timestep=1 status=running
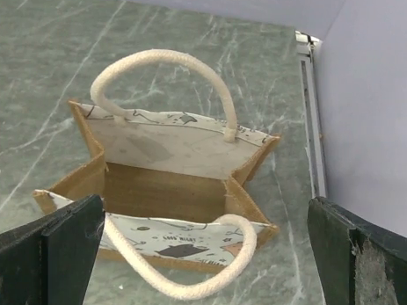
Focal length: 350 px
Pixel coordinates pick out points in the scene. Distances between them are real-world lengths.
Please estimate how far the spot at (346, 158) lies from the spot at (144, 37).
About 0.393m
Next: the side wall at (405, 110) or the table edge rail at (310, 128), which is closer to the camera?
The side wall
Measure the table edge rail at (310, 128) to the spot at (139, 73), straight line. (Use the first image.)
About 0.299m
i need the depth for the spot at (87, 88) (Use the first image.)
About 0.543m
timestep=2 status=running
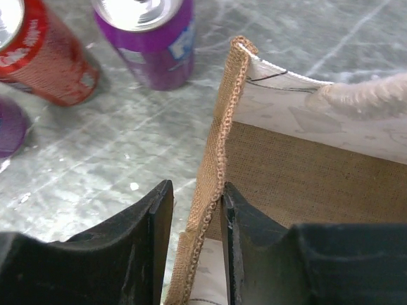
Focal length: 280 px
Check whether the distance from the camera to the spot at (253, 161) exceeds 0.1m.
Yes
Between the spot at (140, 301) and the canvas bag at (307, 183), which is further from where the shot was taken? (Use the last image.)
The canvas bag at (307, 183)
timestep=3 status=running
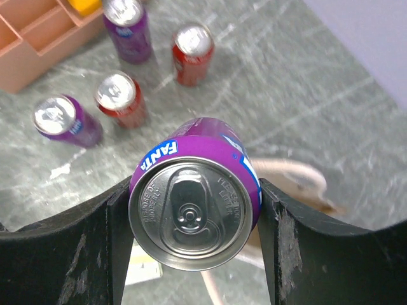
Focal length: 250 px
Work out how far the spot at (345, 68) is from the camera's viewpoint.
About 0.520m
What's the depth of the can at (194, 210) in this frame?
About 0.109m
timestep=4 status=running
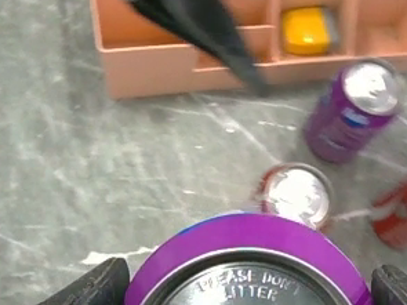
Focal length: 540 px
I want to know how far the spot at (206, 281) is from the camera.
About 0.121m
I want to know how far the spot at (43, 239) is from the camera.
About 0.497m
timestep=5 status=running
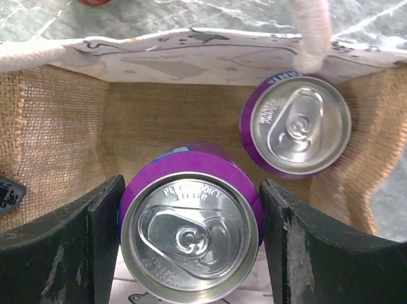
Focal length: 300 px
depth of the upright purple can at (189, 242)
About 0.118m
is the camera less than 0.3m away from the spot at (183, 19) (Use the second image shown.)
Yes
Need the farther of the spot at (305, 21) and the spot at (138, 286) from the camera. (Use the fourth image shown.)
The spot at (305, 21)
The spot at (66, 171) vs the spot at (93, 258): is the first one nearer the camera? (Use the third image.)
No
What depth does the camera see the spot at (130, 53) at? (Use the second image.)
About 0.183m
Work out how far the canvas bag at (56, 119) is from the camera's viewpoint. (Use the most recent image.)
About 0.198m
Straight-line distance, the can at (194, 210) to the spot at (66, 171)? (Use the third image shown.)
About 0.397m
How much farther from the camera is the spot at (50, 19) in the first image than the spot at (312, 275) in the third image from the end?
0.526m
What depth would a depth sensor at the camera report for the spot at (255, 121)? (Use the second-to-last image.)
About 0.558m
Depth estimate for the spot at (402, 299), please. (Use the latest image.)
About 0.050m
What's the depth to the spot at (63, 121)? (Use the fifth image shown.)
About 0.204m
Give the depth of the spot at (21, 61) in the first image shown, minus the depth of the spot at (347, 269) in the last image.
0.488m
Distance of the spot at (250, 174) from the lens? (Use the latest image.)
About 0.280m
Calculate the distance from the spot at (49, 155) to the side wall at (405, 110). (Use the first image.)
About 0.462m
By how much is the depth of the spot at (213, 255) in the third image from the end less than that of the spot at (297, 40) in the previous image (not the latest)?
0.427m
